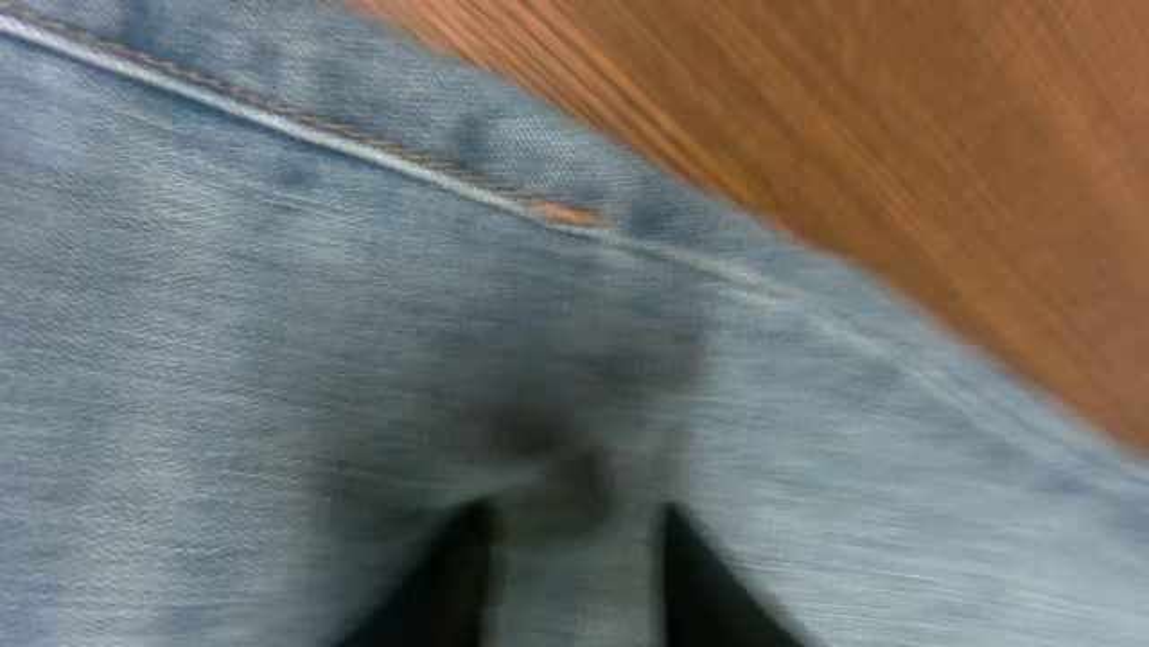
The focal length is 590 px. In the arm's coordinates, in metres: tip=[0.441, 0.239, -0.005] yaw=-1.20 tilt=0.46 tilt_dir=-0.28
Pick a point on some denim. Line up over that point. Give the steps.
Denim: at (377, 308)
Spot straight below the gripper: (553, 505)
Error right in the picture ~ -0.029 m
Error up in the picture ~ 0.036 m
Picture right, in the arm's axes = (cos(yaw), sin(yaw)) = (cos(-1.20), sin(-1.20)) = (0.362, -0.932)
Picture up, in the arm's axes = (-sin(yaw), cos(yaw)) = (0.932, 0.362)
Move = error right * picture right + error up * picture up = -0.029 * (0.362, -0.932) + 0.036 * (0.932, 0.362) = (0.023, 0.040) m
Goal = tip + move = (0.441, 0.239) + (0.023, 0.040) = (0.464, 0.279) m
Length of the move = sqrt(0.023**2 + 0.040**2) = 0.046 m
Lined up to begin with (within 0.02 m)? 0.046 >= 0.02, so no
